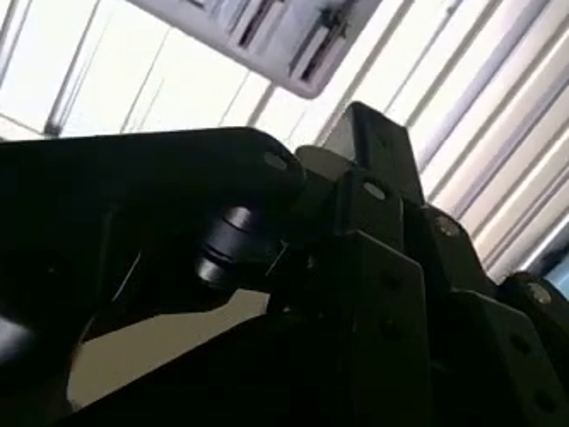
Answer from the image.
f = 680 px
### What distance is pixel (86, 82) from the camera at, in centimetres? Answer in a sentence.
The camera sees pixel (86, 82) at a depth of 38.6 cm.

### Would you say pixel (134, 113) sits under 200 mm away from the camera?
nope

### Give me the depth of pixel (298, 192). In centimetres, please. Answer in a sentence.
Measured from the camera, pixel (298, 192) is 11.1 cm away.

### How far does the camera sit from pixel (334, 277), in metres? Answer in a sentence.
The estimated depth of pixel (334, 277) from the camera is 0.091 m.

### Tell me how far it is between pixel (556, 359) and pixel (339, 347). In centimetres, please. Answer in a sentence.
The real-world distance between pixel (556, 359) and pixel (339, 347) is approximately 4.4 cm.

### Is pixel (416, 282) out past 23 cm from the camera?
nope

